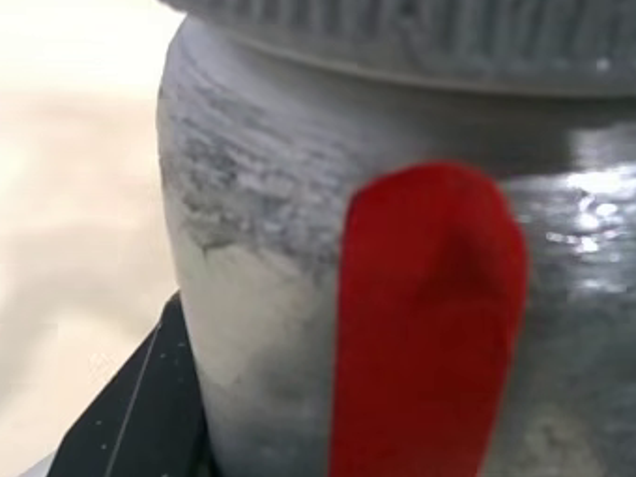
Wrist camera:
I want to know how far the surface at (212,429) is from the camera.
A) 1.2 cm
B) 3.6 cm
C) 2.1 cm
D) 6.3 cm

D

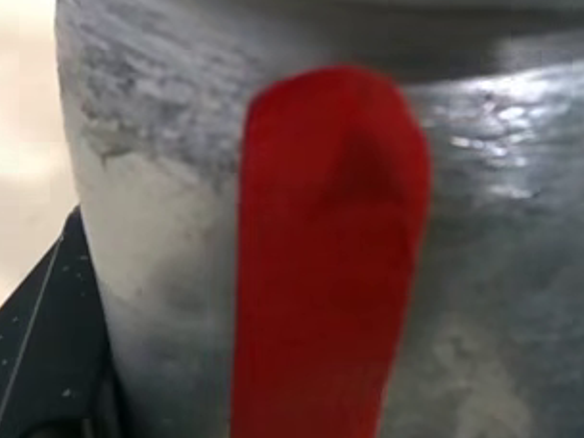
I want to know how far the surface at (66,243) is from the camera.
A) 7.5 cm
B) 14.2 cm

A

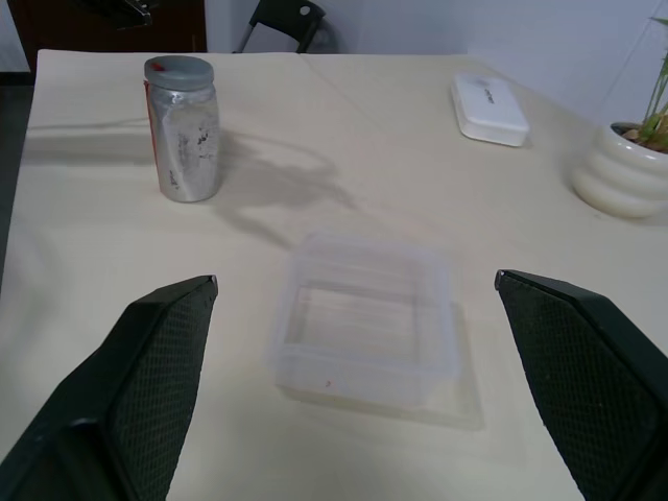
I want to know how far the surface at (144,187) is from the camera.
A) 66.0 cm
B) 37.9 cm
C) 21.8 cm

B

